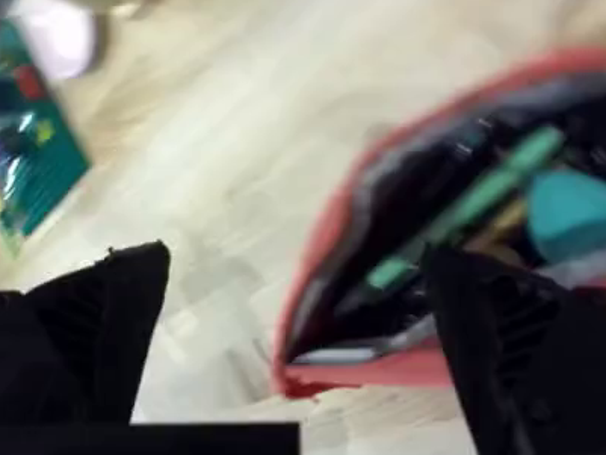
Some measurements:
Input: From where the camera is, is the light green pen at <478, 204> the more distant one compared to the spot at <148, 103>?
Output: no
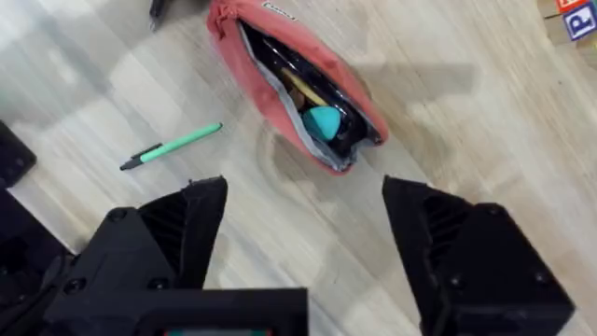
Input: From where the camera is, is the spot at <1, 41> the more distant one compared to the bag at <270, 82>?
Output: yes
